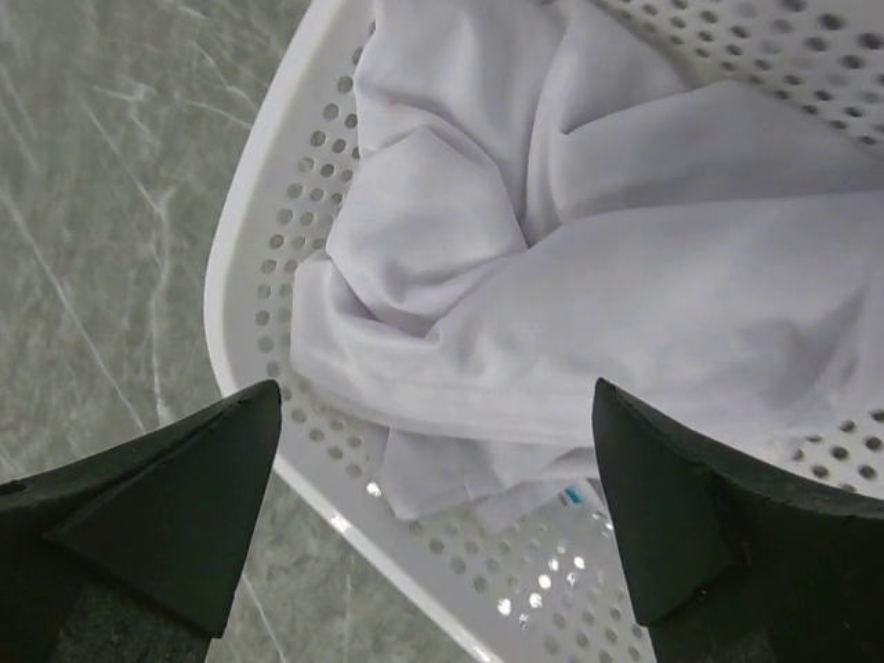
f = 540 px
- required lateral move for the white cloth at pixel (562, 220): right
- end effector to the white cloth at pixel (562, 220) axial: 8.4 centimeters
